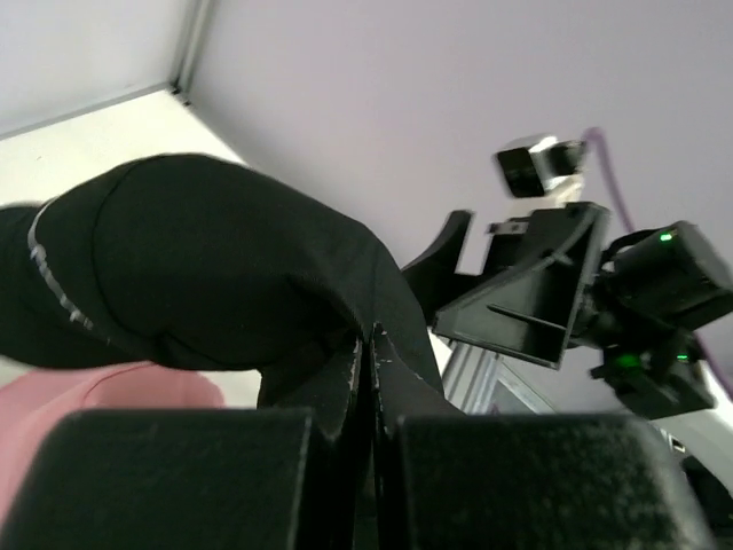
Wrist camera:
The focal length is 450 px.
Calculate the distance from the spot at (94, 159) to the black fabric seen at (219, 264). (in centimeters)

~62.1 cm.

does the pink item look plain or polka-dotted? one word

Plain

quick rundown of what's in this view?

A wrist camera looks past two dark gripper jaws holding up a piece of black fabric, with something pink behind it at the lower left. A second black robot gripper with small green lights and a purple cable is on the right. The background is a white tabletop and pale grey panels.

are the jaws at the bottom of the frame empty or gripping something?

They're gripping a piece of black fabric.

